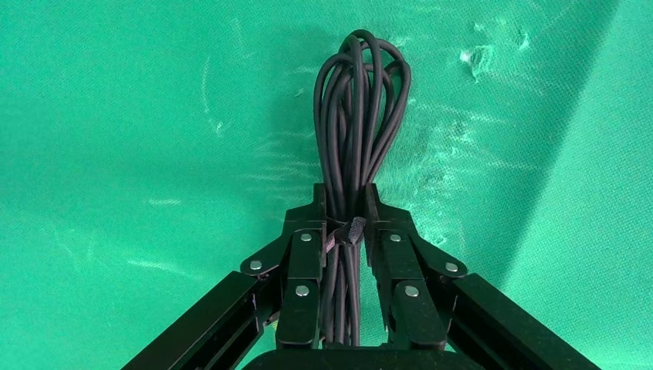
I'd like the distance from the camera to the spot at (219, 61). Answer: 6.8 inches
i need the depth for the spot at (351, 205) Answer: 6.2 inches
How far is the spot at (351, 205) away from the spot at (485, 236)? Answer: 2.9 inches
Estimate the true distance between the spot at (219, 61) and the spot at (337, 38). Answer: 2.4 inches
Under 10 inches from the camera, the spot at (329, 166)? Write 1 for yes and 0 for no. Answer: 1
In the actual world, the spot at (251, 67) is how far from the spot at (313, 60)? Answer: 1.3 inches
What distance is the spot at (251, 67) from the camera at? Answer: 6.7 inches
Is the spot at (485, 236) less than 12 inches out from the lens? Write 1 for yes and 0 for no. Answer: 1
